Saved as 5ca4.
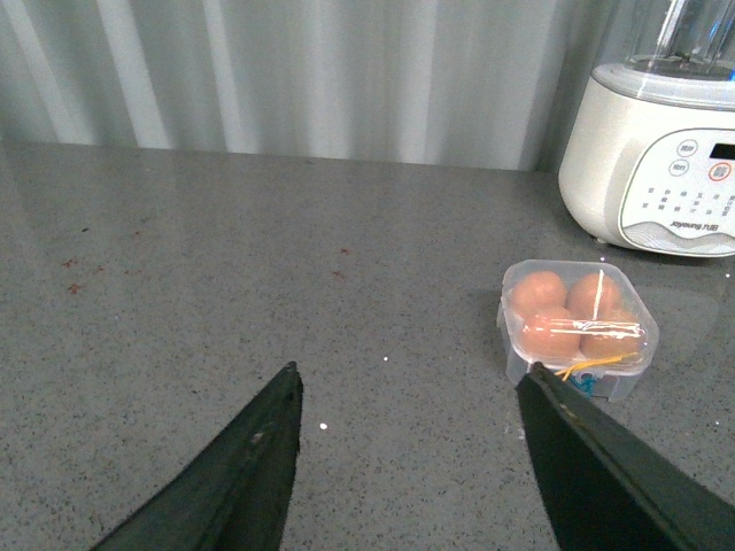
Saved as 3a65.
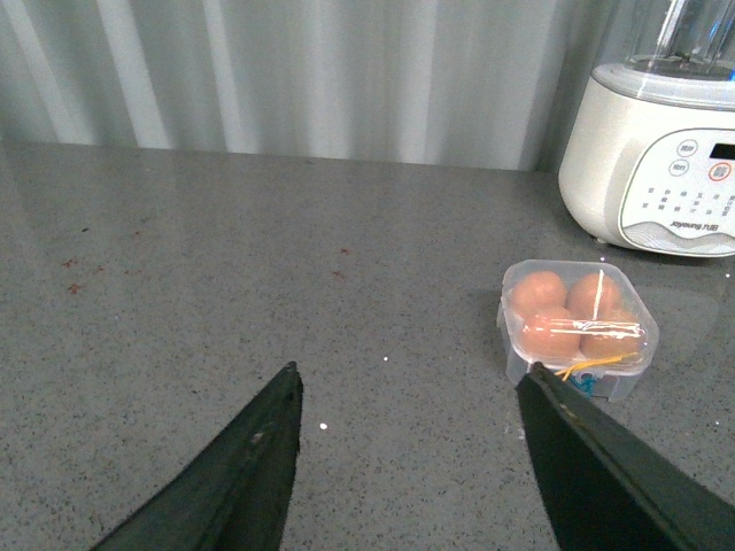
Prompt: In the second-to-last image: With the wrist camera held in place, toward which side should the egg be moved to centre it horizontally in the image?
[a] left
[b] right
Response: [a] left

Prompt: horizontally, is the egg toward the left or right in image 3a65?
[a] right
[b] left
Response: [a] right

